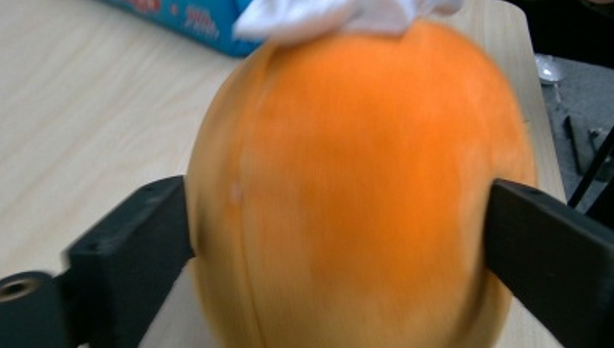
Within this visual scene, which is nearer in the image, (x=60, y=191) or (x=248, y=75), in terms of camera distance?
(x=248, y=75)

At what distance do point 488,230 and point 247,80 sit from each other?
0.239 feet

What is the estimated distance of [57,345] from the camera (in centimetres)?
4.9

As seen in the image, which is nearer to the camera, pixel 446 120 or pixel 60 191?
pixel 446 120

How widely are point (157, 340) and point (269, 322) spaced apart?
0.089 meters

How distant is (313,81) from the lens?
0.268ft

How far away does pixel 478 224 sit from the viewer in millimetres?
90

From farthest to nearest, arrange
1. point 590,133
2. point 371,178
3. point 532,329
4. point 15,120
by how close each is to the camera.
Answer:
1. point 590,133
2. point 15,120
3. point 532,329
4. point 371,178

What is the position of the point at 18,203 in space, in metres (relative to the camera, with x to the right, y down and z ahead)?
(-0.148, 0.015, 0.178)

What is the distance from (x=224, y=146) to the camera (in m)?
0.085

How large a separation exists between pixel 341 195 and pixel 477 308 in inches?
1.87

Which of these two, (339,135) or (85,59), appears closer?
(339,135)

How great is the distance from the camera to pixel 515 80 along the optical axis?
0.280 m

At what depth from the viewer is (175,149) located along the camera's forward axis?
208 mm

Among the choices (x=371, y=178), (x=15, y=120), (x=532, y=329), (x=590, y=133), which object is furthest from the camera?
(x=590, y=133)

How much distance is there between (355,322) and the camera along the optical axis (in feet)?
0.260

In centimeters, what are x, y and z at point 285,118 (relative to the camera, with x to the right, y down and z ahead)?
(-0.5, -1.3, 8.1)

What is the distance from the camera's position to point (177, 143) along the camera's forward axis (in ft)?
0.694

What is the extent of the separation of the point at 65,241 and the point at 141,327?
130mm

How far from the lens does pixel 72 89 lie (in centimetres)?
23.3

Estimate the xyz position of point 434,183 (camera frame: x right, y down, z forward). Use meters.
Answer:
(0.030, 0.002, 0.083)

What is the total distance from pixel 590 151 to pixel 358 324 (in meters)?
1.438

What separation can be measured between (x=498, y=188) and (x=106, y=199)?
181 mm
